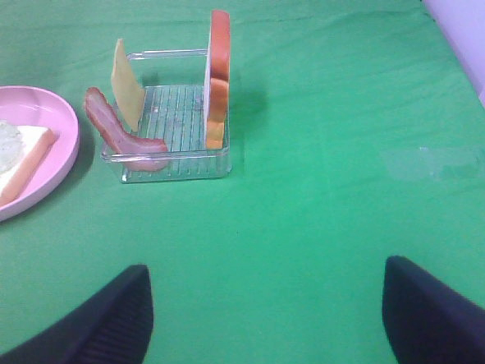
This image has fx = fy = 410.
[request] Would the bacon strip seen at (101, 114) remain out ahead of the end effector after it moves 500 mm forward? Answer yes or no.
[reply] No
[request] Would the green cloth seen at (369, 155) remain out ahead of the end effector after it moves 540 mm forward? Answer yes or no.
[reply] No
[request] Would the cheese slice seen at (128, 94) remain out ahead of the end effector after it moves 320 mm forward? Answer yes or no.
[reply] Yes
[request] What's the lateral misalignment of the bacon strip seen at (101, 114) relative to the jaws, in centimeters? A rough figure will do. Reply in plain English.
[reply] Taken left-right from the claw, the bacon strip seen at (101, 114) is located 16 cm to the left.
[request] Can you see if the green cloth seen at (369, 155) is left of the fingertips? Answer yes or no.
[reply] No
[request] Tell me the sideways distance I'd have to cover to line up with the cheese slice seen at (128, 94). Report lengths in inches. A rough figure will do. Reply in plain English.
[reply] The sideways correction needed to align the end effector with the cheese slice seen at (128, 94) is 6 in to the left.
